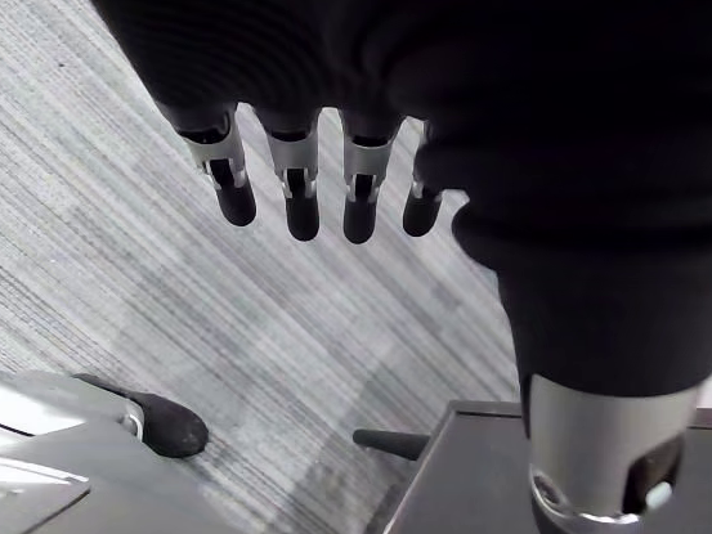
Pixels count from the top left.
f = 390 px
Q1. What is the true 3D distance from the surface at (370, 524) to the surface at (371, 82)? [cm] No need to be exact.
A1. 70 cm

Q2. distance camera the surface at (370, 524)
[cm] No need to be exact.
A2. 61 cm

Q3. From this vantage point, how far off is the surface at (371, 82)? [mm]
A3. 72 mm

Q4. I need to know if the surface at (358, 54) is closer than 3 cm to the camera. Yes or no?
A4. No

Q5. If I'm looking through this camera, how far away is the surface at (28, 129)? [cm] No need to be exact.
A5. 53 cm

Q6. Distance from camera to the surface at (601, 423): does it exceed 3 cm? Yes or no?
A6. Yes

